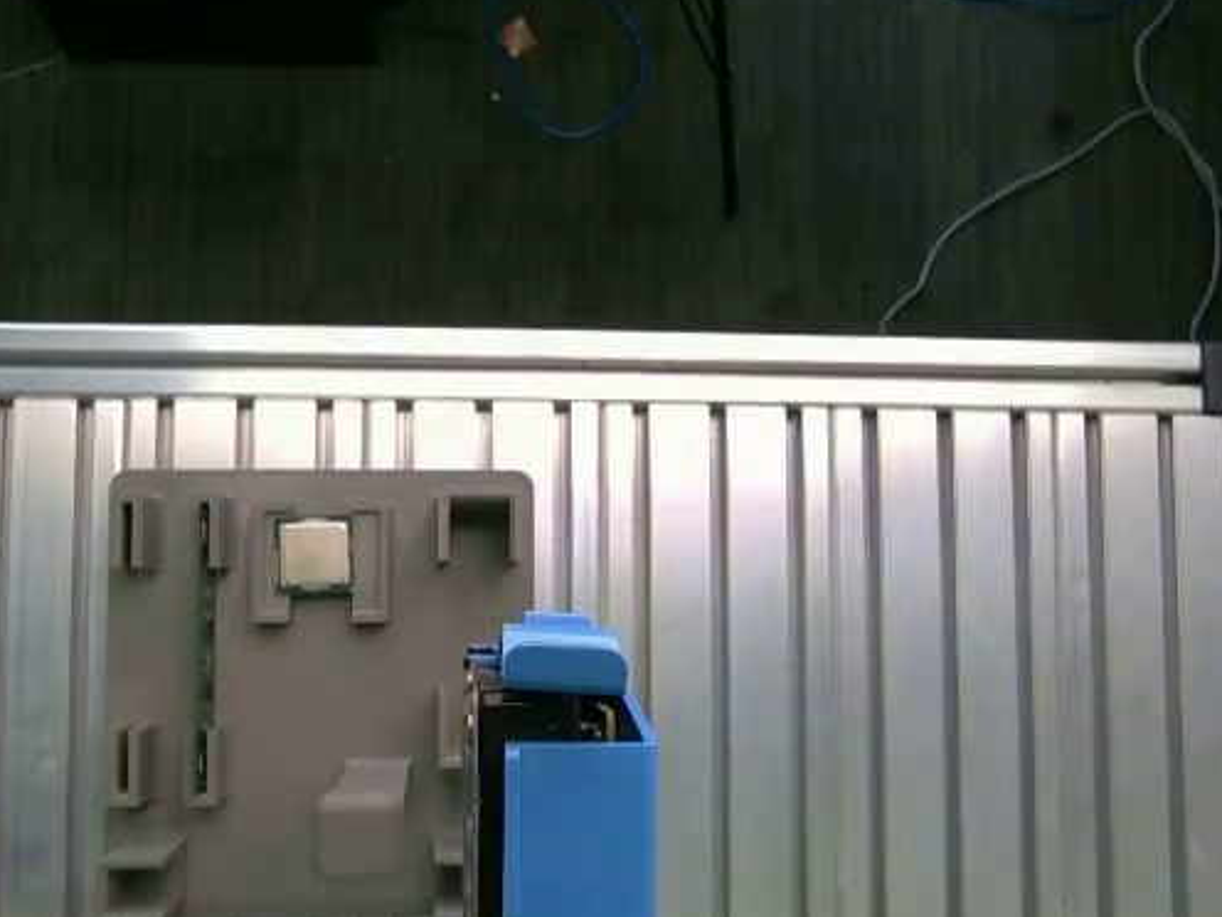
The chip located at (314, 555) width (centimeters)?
Roughly 3.3 centimeters.

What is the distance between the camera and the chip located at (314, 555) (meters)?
Roughly 0.463 meters from the viewpoint.

